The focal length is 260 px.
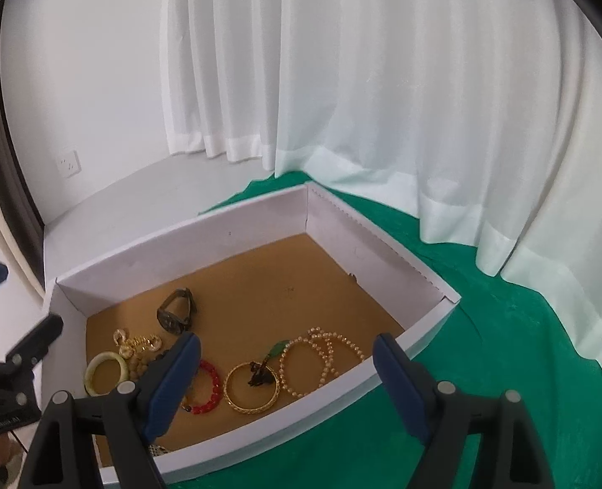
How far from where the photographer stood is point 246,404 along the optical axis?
0.244 meters

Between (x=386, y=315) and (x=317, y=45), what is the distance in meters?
0.568

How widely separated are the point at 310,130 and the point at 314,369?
21.21 inches

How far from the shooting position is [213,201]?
0.608 meters

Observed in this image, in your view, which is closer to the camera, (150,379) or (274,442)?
(150,379)

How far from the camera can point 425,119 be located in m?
0.404

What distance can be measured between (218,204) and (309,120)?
0.301 m

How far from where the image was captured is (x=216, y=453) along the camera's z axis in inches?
5.20

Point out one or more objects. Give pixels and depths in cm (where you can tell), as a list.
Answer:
- red bead bracelet [216,388]
- green cloth [478,350]: 28.8 cm
- gold bangle [253,388]
- wall socket [68,163]

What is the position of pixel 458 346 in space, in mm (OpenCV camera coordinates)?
(228, 140, 299)

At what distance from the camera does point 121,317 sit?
322 mm

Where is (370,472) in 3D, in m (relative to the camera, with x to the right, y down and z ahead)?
(0.077, 0.234, 0.181)

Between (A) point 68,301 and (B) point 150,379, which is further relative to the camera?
(A) point 68,301

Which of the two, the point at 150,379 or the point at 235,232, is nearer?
the point at 150,379

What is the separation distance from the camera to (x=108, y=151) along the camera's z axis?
713mm

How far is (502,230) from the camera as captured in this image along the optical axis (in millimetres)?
359

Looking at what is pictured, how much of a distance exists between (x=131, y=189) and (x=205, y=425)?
2.500 feet

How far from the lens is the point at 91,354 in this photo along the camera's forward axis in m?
0.263
